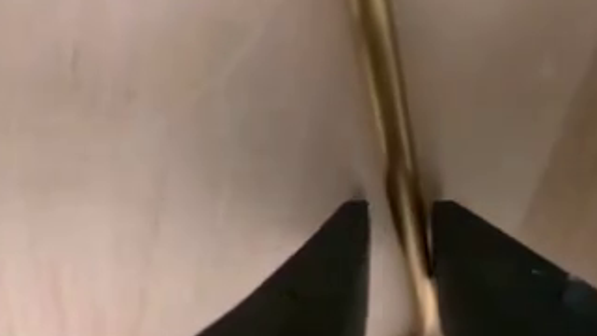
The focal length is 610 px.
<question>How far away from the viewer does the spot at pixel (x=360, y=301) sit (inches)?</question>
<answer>Roughly 3.2 in from the viewpoint.</answer>
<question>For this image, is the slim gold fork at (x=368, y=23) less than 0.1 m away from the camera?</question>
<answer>Yes.</answer>
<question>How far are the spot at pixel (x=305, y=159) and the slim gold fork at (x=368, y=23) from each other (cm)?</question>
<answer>It's about 2.4 cm.</answer>
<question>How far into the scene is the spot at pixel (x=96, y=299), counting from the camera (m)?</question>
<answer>Close to 0.107 m.</answer>
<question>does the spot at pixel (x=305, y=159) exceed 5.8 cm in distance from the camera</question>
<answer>Yes.</answer>
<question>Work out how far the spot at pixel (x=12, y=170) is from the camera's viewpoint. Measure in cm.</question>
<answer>About 9.5 cm.</answer>
